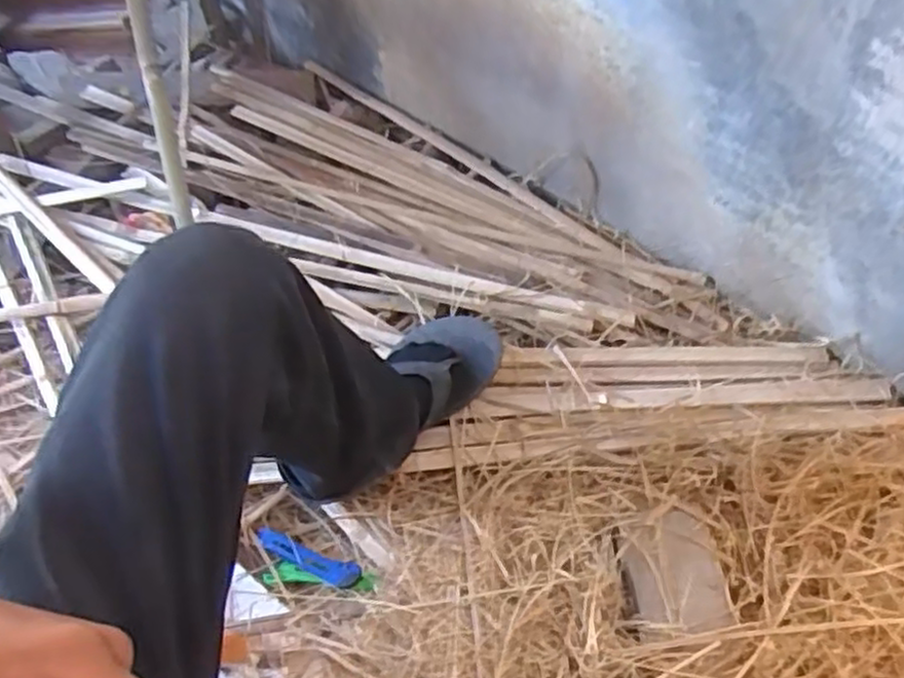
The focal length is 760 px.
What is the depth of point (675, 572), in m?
0.82
